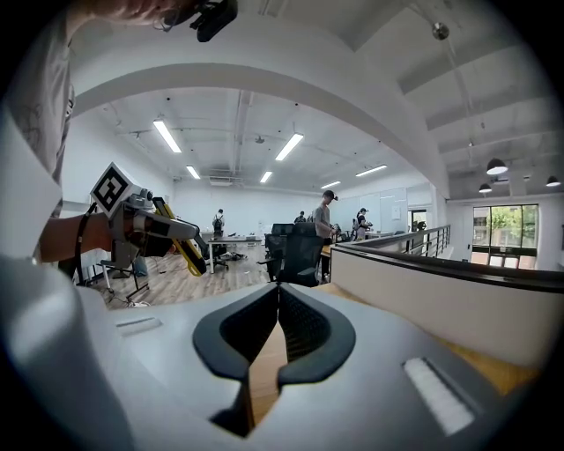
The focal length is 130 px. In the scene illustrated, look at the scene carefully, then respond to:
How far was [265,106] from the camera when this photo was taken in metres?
2.34

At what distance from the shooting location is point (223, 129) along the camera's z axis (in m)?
2.83

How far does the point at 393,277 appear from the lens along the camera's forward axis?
460 mm

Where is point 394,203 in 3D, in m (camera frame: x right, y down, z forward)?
(4.332, -0.703, 4.196)

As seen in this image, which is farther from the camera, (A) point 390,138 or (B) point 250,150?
(B) point 250,150

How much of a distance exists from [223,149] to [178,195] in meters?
3.06

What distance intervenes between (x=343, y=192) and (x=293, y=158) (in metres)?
3.00

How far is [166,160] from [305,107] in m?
4.83

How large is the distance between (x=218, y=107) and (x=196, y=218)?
4.35 metres

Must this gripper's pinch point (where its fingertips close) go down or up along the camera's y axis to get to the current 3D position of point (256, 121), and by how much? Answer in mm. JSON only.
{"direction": "up", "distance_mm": 2529}

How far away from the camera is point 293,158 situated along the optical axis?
191.72 inches

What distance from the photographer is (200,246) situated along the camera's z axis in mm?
2857

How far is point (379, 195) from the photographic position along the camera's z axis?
4691mm

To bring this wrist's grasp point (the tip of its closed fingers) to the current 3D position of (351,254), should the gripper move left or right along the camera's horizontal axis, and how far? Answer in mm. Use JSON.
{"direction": "right", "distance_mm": 411}

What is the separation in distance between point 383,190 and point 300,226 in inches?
196.42

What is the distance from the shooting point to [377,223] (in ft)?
15.56

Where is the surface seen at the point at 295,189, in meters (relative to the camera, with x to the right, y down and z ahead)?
(0.641, -1.467, 6.059)

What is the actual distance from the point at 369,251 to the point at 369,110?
134.0 centimetres

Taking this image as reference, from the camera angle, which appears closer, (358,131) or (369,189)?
(358,131)

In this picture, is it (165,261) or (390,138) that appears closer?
(390,138)

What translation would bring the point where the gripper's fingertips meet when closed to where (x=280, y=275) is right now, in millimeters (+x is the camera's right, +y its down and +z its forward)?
(-10, 696, 1655)

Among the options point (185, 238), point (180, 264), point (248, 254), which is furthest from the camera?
point (248, 254)

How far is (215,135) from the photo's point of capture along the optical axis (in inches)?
118.96

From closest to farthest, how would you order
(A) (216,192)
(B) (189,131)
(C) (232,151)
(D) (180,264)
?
(B) (189,131)
(D) (180,264)
(C) (232,151)
(A) (216,192)

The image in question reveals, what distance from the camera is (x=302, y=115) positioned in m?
2.69

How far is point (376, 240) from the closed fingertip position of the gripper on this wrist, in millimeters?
1307

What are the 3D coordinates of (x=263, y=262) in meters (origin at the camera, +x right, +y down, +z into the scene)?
(-0.213, 0.472, 1.453)
